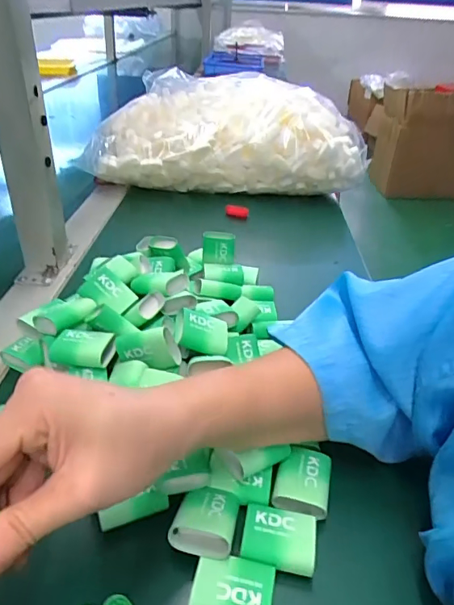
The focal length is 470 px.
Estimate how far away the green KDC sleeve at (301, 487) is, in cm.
30.6
